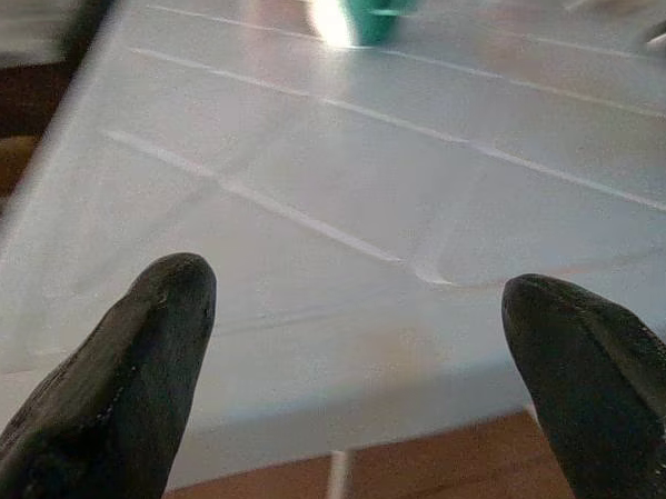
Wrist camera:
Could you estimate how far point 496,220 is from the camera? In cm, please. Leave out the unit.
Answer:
19.4
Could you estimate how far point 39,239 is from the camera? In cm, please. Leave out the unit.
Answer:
18.9
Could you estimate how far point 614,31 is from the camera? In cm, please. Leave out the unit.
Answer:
39.6
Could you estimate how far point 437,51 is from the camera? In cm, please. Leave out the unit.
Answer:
35.6
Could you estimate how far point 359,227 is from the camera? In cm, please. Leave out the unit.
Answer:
19.2
